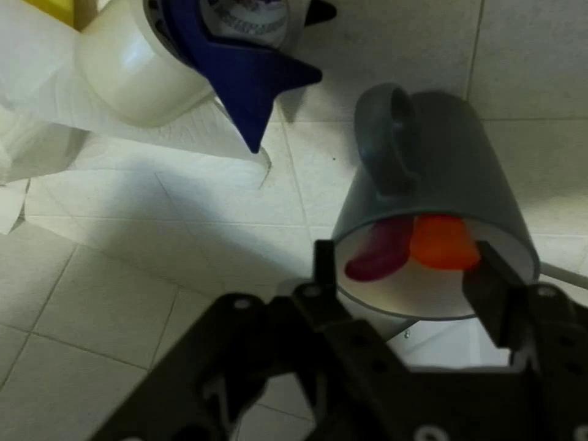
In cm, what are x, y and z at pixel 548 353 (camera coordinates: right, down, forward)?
(5.2, 2.7, 8.9)

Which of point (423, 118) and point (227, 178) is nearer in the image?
point (423, 118)

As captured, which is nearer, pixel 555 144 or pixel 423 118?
pixel 423 118

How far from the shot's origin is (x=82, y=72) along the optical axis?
0.696 feet

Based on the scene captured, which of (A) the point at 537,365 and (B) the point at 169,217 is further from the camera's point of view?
(B) the point at 169,217

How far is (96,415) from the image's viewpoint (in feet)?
1.324

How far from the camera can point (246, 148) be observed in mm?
280

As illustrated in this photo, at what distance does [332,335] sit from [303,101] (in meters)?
0.193

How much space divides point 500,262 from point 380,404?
0.288 feet

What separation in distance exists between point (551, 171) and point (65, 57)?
275 millimetres

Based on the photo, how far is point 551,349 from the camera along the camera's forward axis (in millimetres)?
90

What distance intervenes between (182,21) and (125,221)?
0.871ft

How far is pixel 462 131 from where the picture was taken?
20.8 centimetres

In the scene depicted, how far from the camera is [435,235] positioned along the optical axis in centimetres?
16.3

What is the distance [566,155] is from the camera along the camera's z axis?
262 mm

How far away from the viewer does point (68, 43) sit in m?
0.213

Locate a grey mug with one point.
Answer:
[443,141]

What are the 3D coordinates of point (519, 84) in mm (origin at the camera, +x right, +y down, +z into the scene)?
(118, -72, 230)
